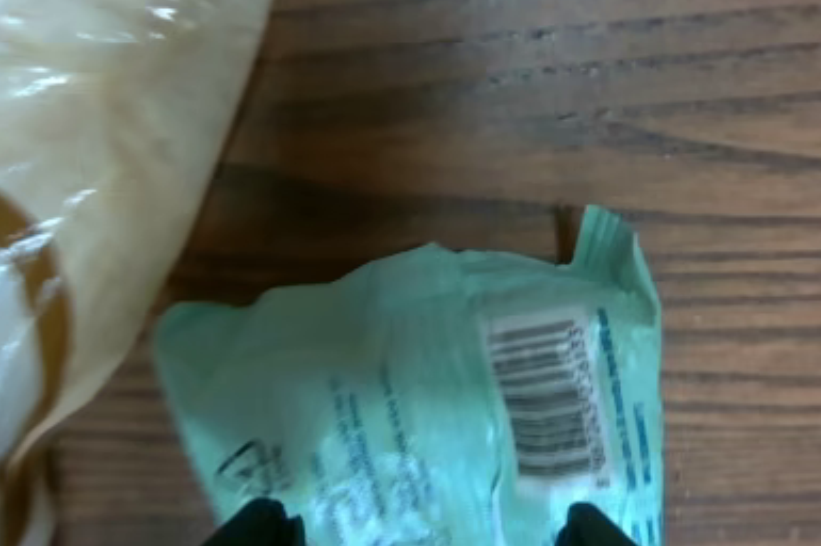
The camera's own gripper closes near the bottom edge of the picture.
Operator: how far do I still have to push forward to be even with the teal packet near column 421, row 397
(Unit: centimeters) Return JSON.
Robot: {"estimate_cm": 2.1}
